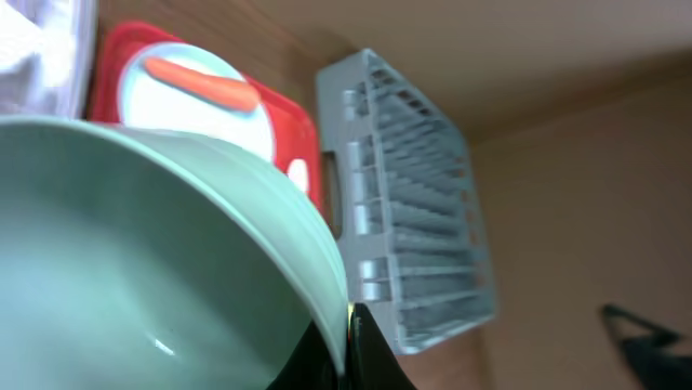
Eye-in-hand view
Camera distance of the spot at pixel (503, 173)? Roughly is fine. ~956 mm
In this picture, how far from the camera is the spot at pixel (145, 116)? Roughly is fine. ~349 mm
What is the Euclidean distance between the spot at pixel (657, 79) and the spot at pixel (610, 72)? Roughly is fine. ~141 mm
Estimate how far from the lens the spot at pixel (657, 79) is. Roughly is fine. ~798 mm
